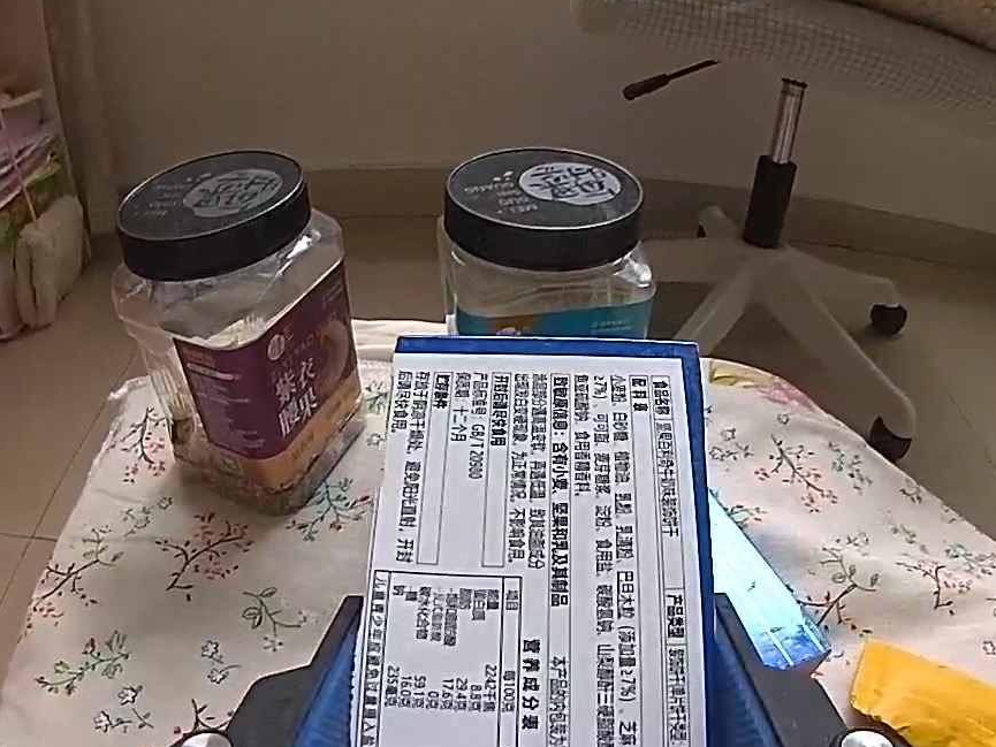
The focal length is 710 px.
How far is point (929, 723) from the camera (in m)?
0.268
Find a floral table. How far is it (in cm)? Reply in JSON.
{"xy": [184, 599], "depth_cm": 31.5}
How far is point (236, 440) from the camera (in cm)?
32.5
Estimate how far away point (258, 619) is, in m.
0.315
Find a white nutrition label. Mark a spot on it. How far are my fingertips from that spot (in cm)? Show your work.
Where the fingertips would meet: pixel (535, 624), depth ≈ 13.1 cm
White nutrition label: pixel (541, 587), depth ≈ 10.7 cm
Ahead = object depth - fingertip depth = 10.7 - 13.1 = -2.4 cm
Right of the fingertips ≈ 0.1 cm
Down from the fingertips ≈ -1.2 cm
Total distance = √(ahead² + right² + down²) = √((-2.4)² + 0.1² + (-1.2)²) = 2.7 cm
